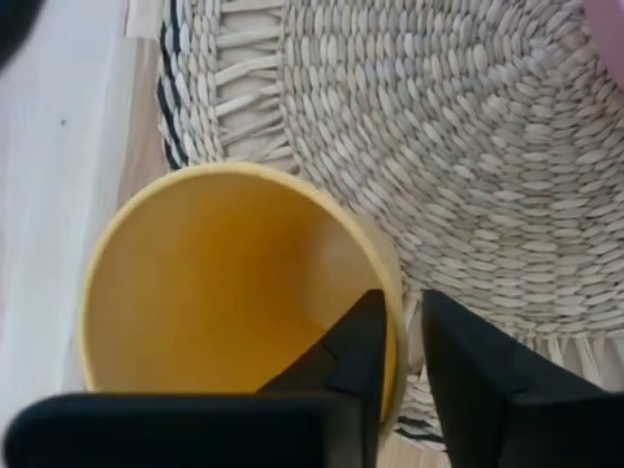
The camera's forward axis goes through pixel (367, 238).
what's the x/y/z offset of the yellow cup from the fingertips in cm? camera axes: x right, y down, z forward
-5.7, -1.0, 4.2
